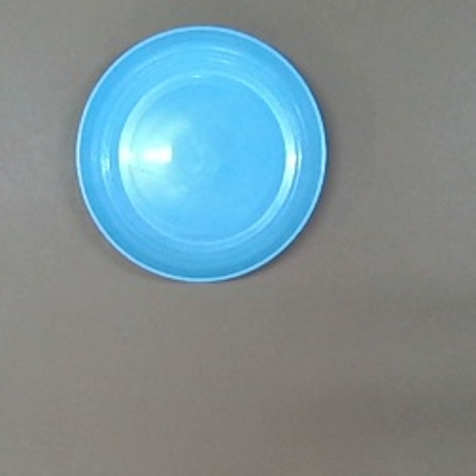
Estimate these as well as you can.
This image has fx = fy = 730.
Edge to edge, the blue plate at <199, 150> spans 19.8 cm.
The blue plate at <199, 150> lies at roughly 60.0 cm from the camera.
